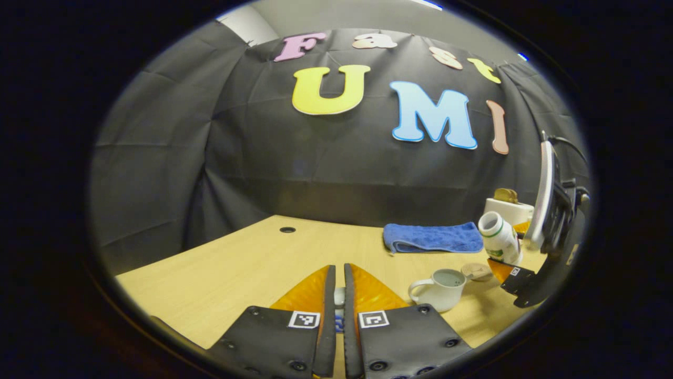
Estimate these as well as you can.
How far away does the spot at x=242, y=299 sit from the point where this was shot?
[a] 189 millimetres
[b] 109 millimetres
a

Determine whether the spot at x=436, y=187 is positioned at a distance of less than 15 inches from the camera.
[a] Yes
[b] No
b

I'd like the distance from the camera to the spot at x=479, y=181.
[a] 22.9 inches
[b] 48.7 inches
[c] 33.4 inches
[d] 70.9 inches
a

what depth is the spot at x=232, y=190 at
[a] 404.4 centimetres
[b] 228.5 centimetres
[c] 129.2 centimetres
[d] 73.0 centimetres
d

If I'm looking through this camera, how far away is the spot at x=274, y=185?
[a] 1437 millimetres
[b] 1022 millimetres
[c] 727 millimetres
c

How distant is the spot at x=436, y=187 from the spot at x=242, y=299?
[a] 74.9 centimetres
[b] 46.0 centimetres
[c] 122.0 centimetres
a

